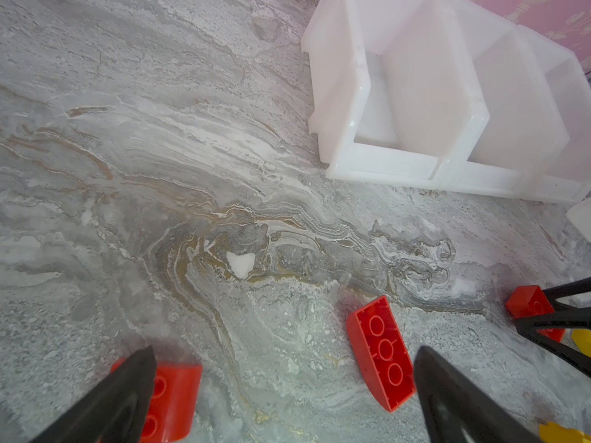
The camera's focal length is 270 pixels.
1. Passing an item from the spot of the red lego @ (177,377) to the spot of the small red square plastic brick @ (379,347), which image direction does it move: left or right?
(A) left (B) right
B
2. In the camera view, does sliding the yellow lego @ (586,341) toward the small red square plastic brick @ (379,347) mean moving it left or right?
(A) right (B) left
B
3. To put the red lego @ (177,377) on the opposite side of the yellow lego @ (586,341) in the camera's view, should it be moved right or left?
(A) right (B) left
A
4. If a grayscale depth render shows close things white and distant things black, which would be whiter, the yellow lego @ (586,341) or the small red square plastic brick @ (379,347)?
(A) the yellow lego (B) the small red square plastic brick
B
